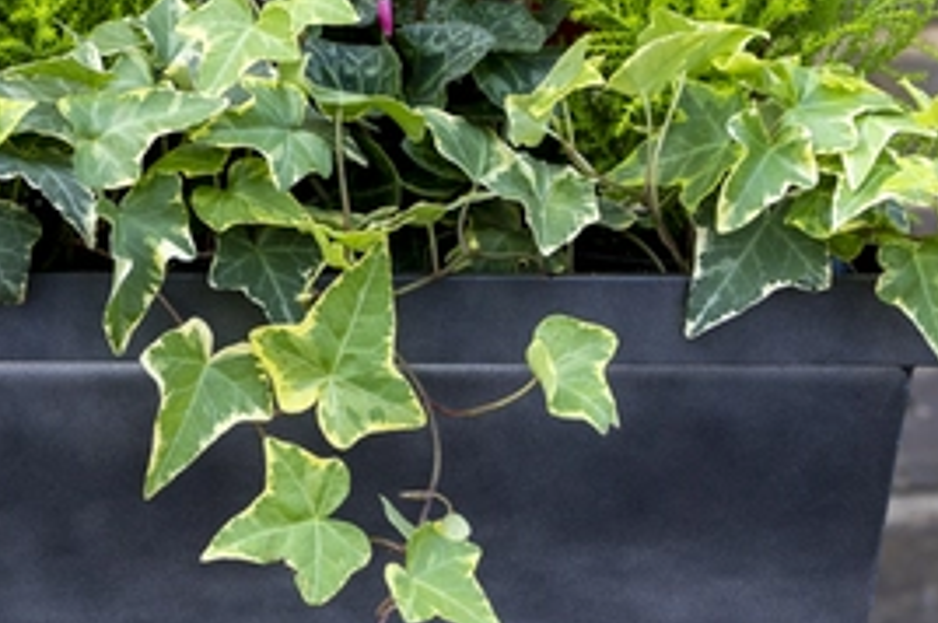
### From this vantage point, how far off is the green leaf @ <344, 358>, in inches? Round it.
45 inches.

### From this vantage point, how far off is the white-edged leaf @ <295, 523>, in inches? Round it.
45 inches.

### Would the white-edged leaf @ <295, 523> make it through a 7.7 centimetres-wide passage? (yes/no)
yes

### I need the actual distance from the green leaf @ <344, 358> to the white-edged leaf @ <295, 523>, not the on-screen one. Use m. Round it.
Somewhere around 0.05 metres.

